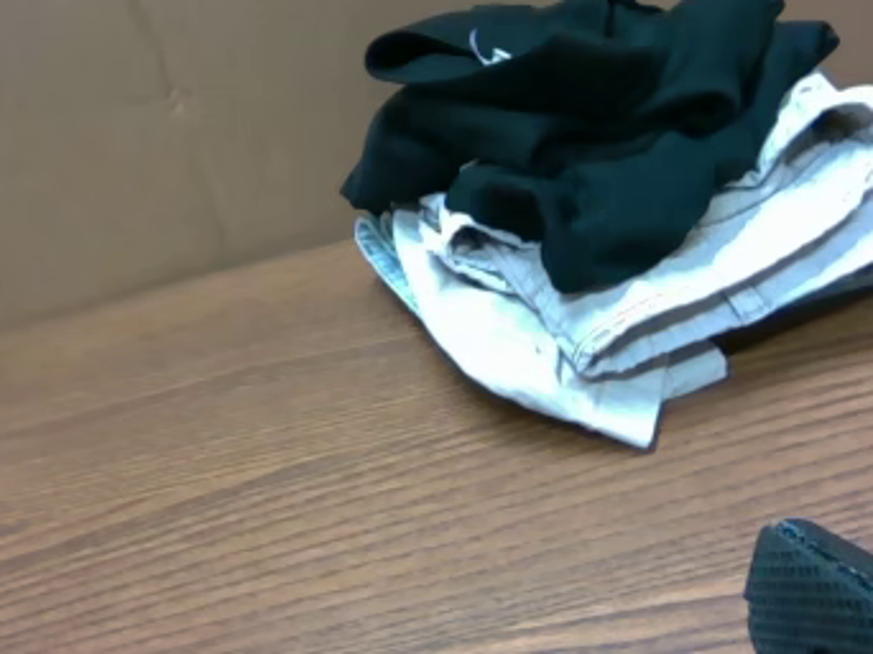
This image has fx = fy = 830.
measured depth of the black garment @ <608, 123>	390 mm.
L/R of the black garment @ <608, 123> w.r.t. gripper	Right.
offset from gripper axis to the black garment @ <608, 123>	115 mm to the right, then 34 mm down.
